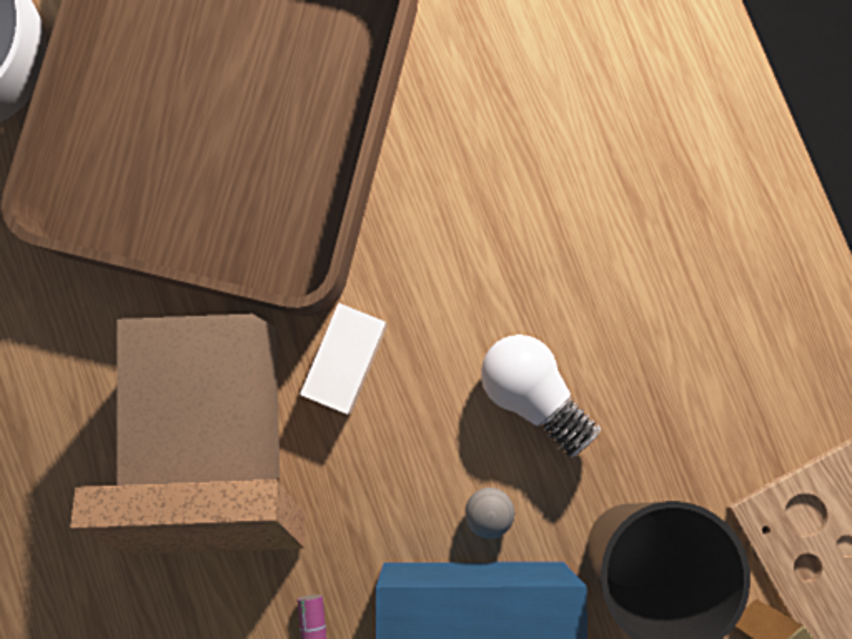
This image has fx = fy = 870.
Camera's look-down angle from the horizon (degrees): 84
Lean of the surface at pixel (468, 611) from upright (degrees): 90
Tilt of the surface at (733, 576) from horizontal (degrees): 83
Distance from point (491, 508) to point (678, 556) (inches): 4
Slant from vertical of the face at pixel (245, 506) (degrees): 74
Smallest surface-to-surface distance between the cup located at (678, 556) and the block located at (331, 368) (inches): 6
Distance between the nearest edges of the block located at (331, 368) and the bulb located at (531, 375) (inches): 2
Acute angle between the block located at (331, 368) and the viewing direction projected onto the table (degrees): 24
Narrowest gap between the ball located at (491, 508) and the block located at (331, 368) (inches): 3
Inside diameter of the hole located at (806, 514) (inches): 1
